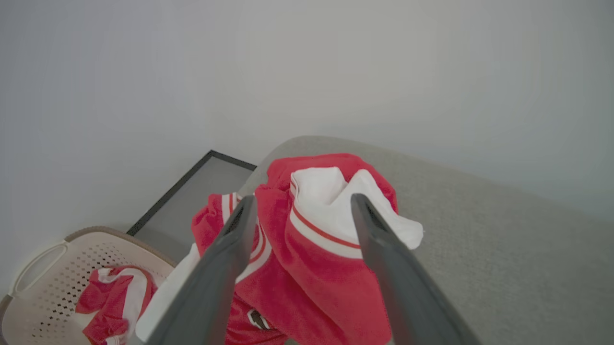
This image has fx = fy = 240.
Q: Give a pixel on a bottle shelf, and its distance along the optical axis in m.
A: No bottle shelf visible
Q: From where this photo was taken, how far away is pixel (174, 19)?
A: 0.495 m
Q: Looking at this photo, what's the depth of pixel (199, 290)?
A: 0.062 m
Q: how far the garment located at (331, 268) from pixel (526, 73)
A: 0.388 m
